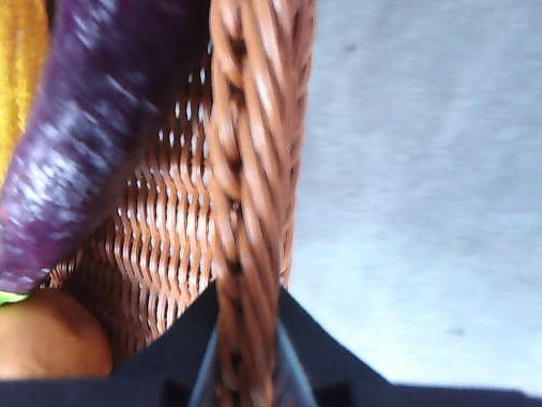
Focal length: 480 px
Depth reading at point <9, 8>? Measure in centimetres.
~17.4 centimetres.
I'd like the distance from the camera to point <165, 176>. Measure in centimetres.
~18.6 centimetres.
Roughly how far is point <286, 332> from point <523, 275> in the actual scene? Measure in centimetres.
~19.7 centimetres.
